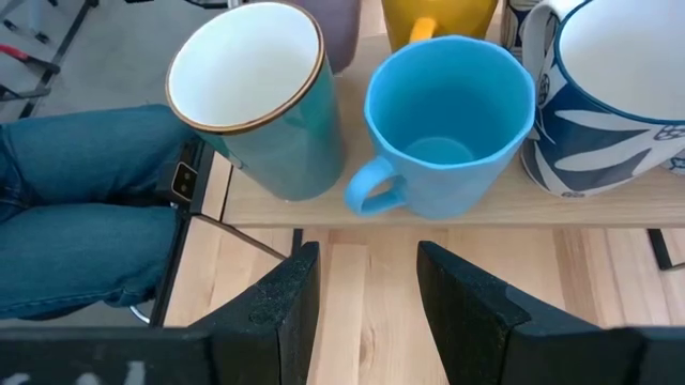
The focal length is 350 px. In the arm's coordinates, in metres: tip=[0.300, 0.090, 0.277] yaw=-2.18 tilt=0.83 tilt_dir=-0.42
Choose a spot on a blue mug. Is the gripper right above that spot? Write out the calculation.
Blue mug: at (450, 119)
Where the gripper would land: (406, 330)
Error right in the image ≈ 0.050 m
Error up in the image ≈ 0.137 m
Image right, in the arm's axes = (cos(yaw), sin(yaw)) = (cos(-2.18), sin(-2.18)) = (-0.572, -0.820)
Image up, in the arm's axes = (-sin(yaw), cos(yaw)) = (0.820, -0.572)
Move = error right × image right + error up × image up = 0.050 × (-0.572, -0.820) + 0.137 × (0.820, -0.572) = (0.084, -0.119) m
New position = tip + move = (0.300, 0.090) + (0.084, -0.119) = (0.384, -0.029) m
Distance to move = √(0.084² + (-0.119)²) = 0.146 m
Lined up (within 0.02 m)? 0.146 ≥ 0.02, so no
